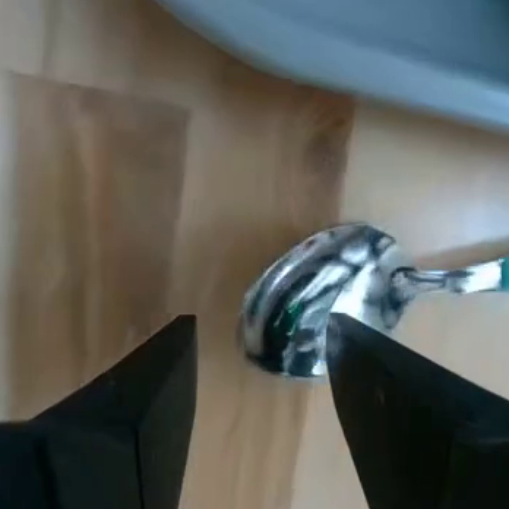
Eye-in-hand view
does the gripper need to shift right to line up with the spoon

yes

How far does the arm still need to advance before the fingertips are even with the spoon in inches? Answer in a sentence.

It's 0.4 inches.

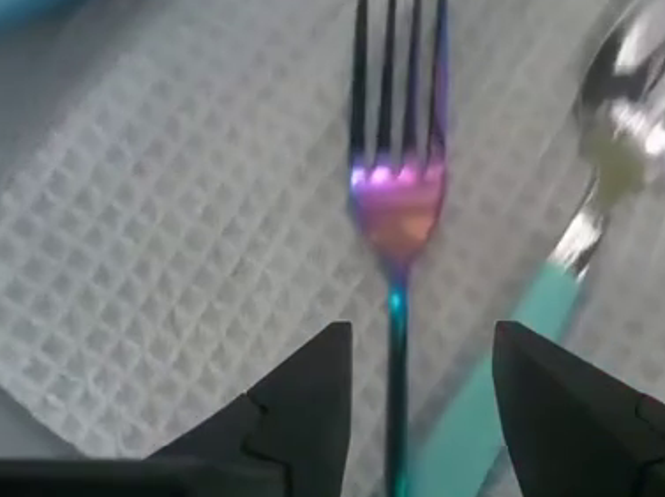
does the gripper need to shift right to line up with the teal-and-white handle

yes

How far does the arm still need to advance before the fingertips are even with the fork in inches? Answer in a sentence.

It's 1.7 inches.

